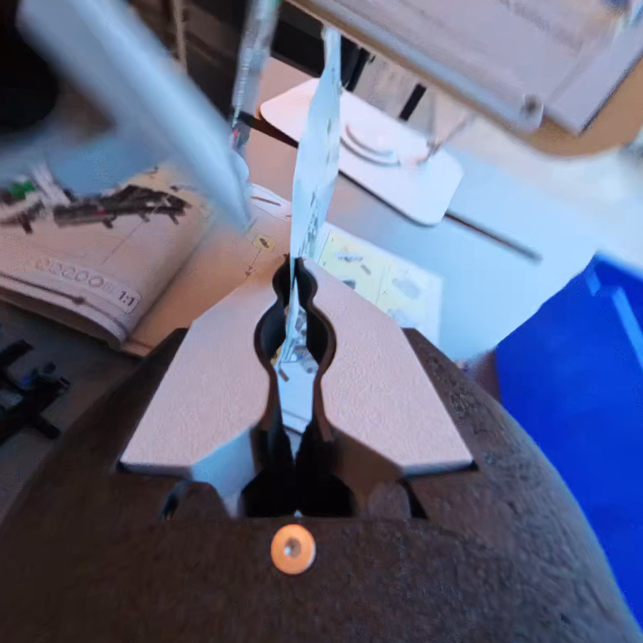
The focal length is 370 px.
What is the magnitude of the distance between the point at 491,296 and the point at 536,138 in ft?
0.44

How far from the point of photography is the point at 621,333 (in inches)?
8.05

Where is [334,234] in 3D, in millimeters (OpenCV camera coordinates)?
(10, -75, 306)

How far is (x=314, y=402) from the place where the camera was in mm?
77

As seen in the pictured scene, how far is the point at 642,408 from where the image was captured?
0.18 m

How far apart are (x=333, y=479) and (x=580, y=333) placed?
0.17m

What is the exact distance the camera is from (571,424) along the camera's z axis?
221 millimetres

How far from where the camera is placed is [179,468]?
64mm

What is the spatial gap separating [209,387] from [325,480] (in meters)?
0.14

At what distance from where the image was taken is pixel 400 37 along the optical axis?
24.8cm

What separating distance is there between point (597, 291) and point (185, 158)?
244 millimetres

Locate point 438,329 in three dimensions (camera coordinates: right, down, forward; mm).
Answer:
(90, 5, 296)

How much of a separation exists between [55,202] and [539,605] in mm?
276

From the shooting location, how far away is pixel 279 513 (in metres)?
0.18

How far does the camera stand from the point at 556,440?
227mm

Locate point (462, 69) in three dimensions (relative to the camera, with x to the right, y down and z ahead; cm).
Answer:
(9.9, -18.0, 25.4)

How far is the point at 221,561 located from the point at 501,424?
5.5 cm

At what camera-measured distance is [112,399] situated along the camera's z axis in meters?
0.07
